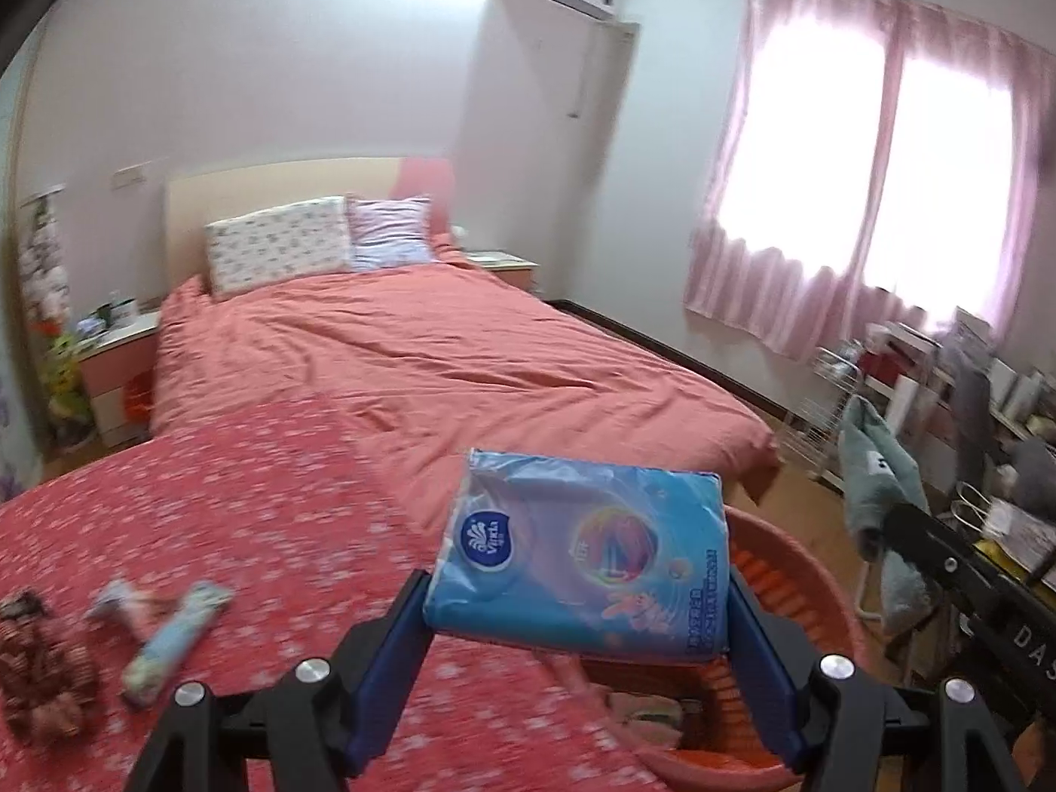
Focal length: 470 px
The real-world length of the blue tissue pack @ x=584, y=556 comes to approximately 69 millimetres.
Of the pair the orange basket @ x=806, y=575 and the blue tissue pack @ x=584, y=556, the one farther out is the orange basket.
Along the camera's viewing axis, the floral bedspread @ x=294, y=514 is 311 millimetres out.
